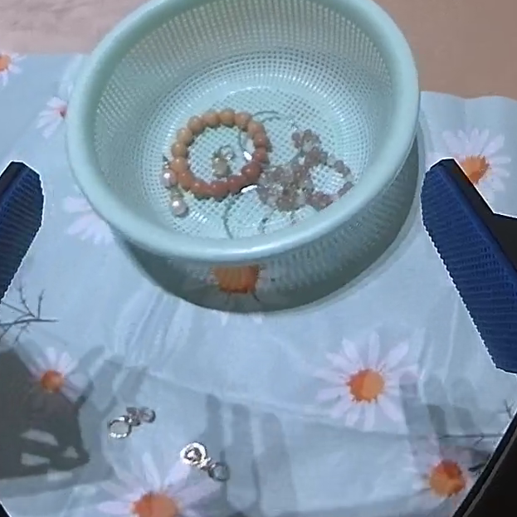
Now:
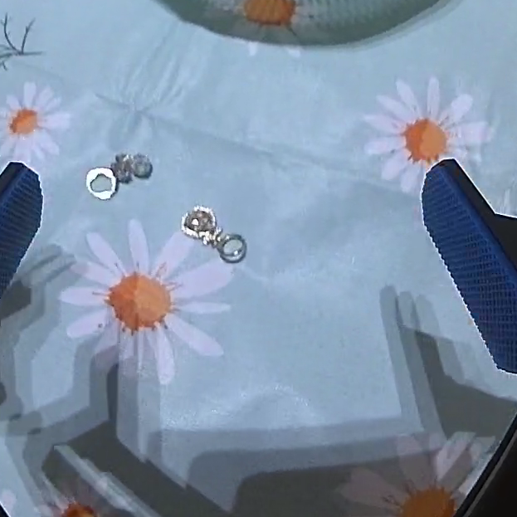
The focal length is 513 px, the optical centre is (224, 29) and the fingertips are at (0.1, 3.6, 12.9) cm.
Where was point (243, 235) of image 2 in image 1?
[226, 462]
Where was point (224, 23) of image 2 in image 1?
[200, 294]
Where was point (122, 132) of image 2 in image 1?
[128, 387]
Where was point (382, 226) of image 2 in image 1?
[333, 451]
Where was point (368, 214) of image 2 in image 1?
[321, 444]
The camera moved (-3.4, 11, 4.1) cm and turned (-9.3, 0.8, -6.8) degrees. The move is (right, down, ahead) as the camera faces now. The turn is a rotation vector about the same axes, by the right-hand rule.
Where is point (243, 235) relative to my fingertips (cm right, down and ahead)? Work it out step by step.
In image 1: (226, 462)
Lens distortion: too large to triangulate
Depth ≈ 18.8 cm
Right of the camera ≈ 0.8 cm
Down from the camera ≈ 8.0 cm
Offset = (right, down, depth) - fingertips = (0.8, 8.0, 18.8) - (0.1, 3.6, 12.9) = (0.7, 4.4, 5.9) cm
Would the fingertips close on that exact spot? no
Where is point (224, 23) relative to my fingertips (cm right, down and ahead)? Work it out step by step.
In image 1: (200, 294)
Lens distortion: too large to triangulate
Depth ≈ 25.5 cm
Right of the camera = (x - centre x) · depth / focal length = (224 - 224) · 25.5 / 513 = 0.0 cm
Down from the camera = (y - centre y) · depth / focal length = (23 - 29) · 25.5 / 513 = -0.3 cm
Offset = (right, down, depth) - fingertips = (0.0, -0.3, 25.5) - (0.1, 3.6, 12.9) = (-0.1, -3.9, 12.6) cm
Would the fingertips close on that exact spot? no
